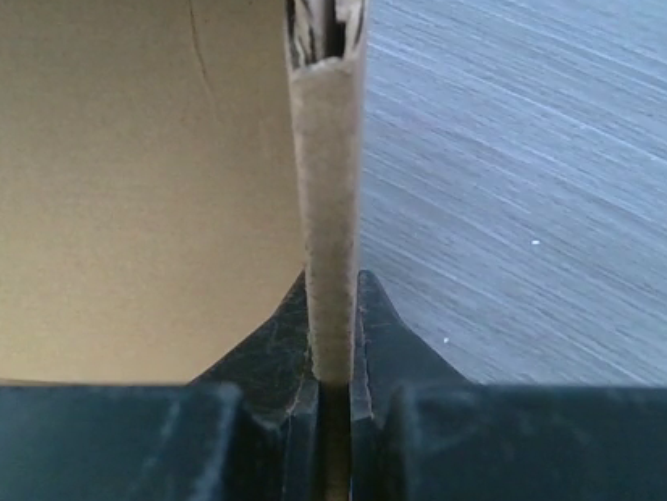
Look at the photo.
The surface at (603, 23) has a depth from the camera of 12.1 inches.
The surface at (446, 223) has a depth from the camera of 10.4 inches.
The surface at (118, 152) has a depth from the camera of 6.0 inches.
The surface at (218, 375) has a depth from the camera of 3.4 inches.
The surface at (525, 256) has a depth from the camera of 10.2 inches.
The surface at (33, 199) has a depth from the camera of 6.2 inches.
